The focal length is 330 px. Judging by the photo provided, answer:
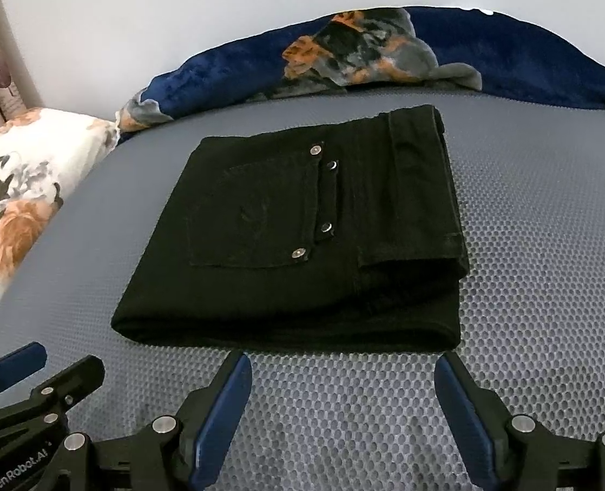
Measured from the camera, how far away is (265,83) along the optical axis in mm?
484

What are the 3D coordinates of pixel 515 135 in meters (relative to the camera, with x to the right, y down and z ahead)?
(0.237, -0.131, 0.309)

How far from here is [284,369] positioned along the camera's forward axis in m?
0.199

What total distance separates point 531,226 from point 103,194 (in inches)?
22.22

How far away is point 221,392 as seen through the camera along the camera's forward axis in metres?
0.090

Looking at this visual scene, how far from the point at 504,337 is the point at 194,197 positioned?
0.915ft

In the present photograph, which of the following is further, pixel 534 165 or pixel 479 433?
pixel 534 165

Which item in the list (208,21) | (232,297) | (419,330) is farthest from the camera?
(208,21)

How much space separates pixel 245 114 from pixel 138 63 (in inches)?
14.30

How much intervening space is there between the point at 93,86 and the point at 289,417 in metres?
0.890

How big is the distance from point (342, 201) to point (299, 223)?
0.110 ft

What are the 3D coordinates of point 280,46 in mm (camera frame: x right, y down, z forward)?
(-42, -303, 443)

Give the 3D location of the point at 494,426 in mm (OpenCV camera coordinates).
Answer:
(47, 45, 64)

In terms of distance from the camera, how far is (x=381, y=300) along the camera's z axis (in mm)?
183

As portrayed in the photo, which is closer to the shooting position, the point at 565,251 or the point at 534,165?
the point at 565,251

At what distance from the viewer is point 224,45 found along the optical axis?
484mm

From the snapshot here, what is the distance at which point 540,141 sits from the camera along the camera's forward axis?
294mm

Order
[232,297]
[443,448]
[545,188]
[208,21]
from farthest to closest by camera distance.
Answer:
1. [208,21]
2. [545,188]
3. [232,297]
4. [443,448]

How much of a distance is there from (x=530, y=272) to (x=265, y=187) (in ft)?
0.709

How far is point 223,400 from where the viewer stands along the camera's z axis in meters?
0.088

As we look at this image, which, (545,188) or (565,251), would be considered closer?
(565,251)

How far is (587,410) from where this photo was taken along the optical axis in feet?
0.400

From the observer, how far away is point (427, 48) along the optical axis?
1.217ft
